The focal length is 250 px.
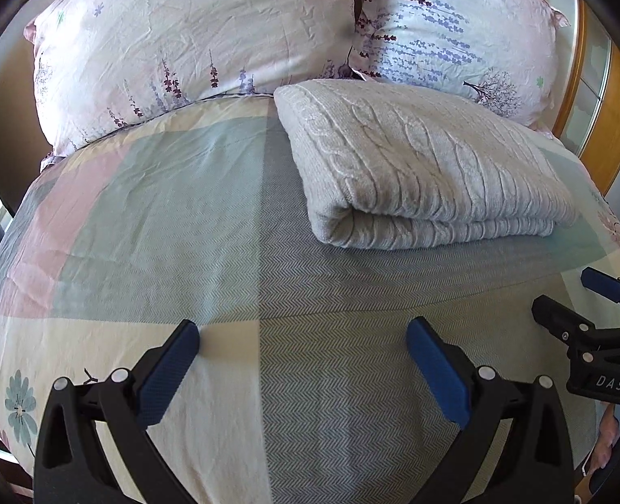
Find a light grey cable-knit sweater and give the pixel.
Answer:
(423, 163)

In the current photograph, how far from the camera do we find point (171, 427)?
0.076 m

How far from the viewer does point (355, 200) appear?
0.105 meters

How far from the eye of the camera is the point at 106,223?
0.147m

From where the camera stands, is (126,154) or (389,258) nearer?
(389,258)

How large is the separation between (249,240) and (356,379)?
90 millimetres

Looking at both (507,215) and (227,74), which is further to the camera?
(227,74)

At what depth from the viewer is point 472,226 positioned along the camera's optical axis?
133 millimetres

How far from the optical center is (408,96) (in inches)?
6.48

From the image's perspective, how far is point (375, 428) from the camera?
0.081m

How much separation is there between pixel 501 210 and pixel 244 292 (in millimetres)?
161

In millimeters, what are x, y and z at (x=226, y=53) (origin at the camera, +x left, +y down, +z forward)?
(94, -230, 209)

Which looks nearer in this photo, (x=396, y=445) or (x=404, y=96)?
(x=396, y=445)

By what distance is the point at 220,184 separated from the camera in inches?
6.34

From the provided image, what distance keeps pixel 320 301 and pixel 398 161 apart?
80 mm

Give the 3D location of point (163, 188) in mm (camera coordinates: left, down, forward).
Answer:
(113, -50, 165)

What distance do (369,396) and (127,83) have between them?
0.379 meters

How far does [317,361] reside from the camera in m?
0.097

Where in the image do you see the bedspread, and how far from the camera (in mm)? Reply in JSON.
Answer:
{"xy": [143, 215], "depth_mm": 149}
